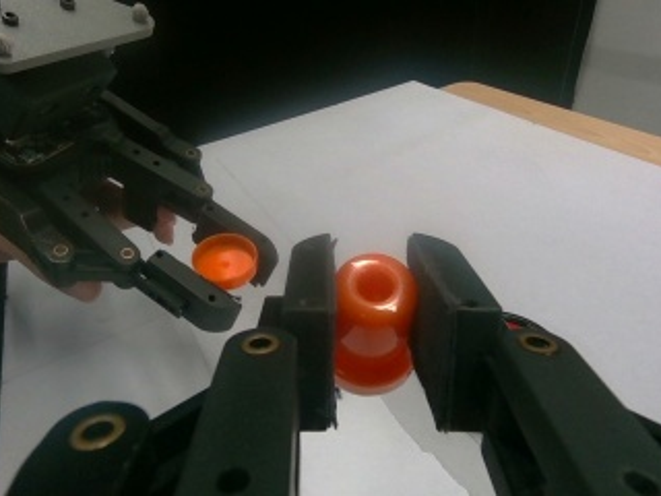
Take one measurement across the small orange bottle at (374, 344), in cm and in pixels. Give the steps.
Actual size: about 2.9 cm
Edge pixels: (373, 394), (377, 255)
Size in pixels = sqrt((377 - 373)^2 + (394 - 255)^2) = 139 px
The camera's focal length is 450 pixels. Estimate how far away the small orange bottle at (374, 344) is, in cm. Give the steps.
Distance from the camera = focal length * actual size / size in pixels = 450 * 2.9 / 139 = 9.4 cm
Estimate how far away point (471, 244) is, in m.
0.317
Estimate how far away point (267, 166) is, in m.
0.445
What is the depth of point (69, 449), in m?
0.053
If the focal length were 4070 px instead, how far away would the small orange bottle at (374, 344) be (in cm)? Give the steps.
Distance from the camera = focal length * actual size / size in pixels = 4070 * 2.9 / 139 = 84.9 cm
